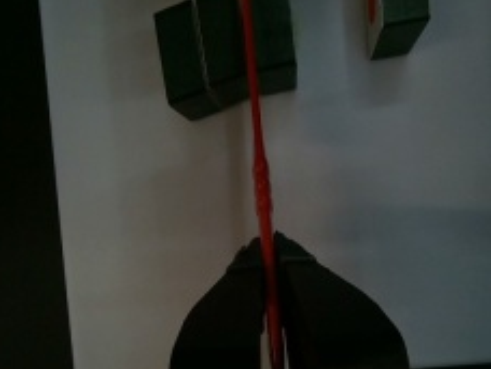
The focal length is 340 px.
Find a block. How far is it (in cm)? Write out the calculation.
Pixel: (177, 37)
Opposite edges: (161, 67), (203, 57)
Size in the image = sqrt((203 - 161)^2 + (67 - 57)^2) = 43 px
Physical size: about 2.1 cm
Distance from the camera = focal length * physical size / size in the image = 340 * 2.1 / 43 = 16.6 cm
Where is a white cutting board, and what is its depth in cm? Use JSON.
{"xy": [399, 175], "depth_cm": 17.8}
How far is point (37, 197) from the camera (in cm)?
22.1
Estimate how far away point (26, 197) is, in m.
0.223
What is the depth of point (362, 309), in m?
0.083
